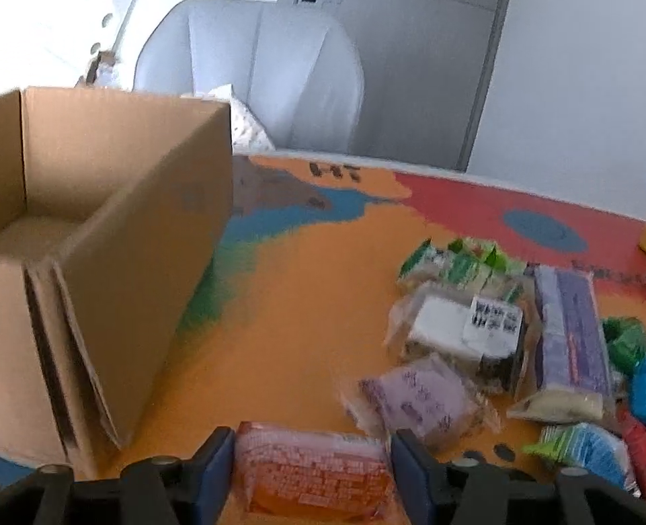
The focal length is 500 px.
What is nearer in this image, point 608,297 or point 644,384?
point 644,384

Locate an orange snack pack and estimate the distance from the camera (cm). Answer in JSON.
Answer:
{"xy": [314, 476], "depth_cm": 12.9}

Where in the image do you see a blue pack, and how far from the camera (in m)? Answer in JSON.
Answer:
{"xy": [587, 449], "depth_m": 0.184}

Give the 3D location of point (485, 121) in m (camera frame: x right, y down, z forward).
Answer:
(0.667, -0.597, 1.950)

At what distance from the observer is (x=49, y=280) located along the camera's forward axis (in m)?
0.118

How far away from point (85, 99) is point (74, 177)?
0.183ft

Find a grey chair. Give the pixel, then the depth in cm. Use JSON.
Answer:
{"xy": [253, 72], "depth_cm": 103.6}

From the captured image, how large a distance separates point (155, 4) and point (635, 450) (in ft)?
6.537

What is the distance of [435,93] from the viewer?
1953mm

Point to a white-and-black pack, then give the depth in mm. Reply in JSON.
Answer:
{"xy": [462, 324], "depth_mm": 259}

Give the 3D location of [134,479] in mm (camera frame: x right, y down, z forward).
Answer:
(-39, 43, 90)

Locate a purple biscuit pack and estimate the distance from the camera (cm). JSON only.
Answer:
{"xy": [568, 334], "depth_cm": 24.8}

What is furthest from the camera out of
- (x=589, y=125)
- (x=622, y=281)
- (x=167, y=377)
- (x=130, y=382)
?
(x=589, y=125)

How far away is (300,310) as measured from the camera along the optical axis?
291 millimetres

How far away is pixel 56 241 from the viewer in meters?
0.301

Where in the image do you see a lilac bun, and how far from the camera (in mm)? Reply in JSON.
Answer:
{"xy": [414, 398], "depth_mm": 208}

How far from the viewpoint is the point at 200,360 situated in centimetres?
24.1

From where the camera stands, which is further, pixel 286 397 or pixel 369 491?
pixel 286 397

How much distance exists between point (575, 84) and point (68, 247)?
5.122 ft

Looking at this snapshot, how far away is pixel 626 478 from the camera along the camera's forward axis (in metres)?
0.179

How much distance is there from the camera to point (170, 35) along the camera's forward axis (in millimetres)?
944

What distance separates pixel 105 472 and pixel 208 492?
0.092 m

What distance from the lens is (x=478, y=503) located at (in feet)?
0.263
